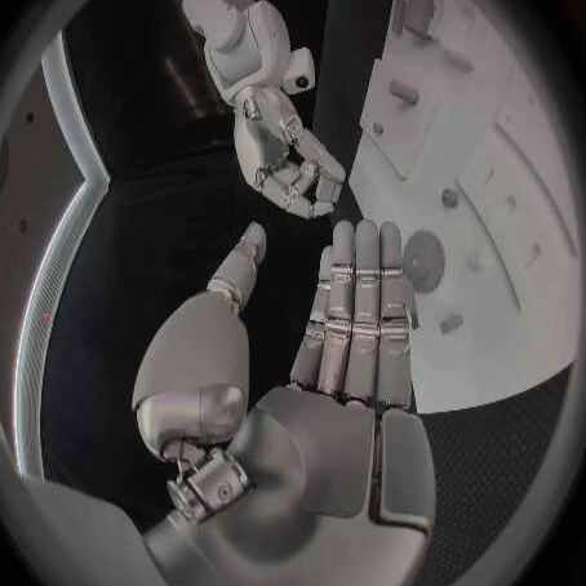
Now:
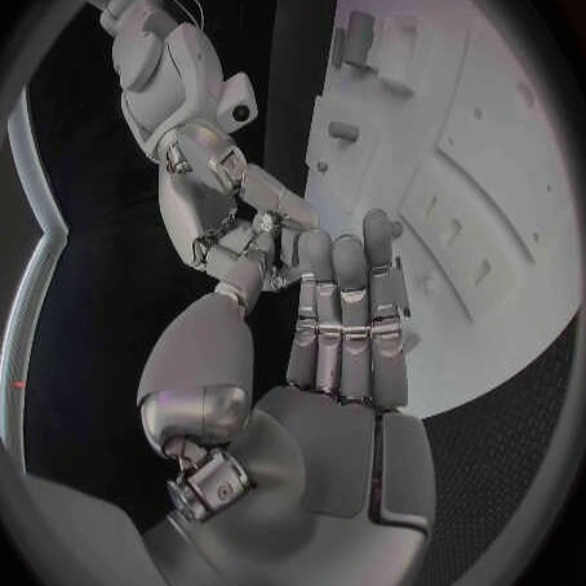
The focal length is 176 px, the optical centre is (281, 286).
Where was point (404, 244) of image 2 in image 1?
[458, 214]
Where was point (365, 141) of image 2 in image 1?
[424, 107]
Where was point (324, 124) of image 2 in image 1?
[383, 85]
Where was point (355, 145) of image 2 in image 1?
[414, 110]
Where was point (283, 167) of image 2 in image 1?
[335, 130]
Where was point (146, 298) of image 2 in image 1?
[184, 245]
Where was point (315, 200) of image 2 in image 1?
[367, 161]
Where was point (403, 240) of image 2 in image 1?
[457, 210]
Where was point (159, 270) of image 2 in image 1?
[199, 220]
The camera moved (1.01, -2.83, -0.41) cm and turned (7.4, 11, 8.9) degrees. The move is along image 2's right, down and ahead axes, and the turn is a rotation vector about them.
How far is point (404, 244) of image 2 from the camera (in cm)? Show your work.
Same point in image 1: (458, 214)
Lens distortion: too large to triangulate
Depth: about 16.1 cm
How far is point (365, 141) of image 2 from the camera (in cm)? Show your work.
Same point in image 1: (424, 107)
Lens distortion: too large to triangulate
Depth: about 16.6 cm
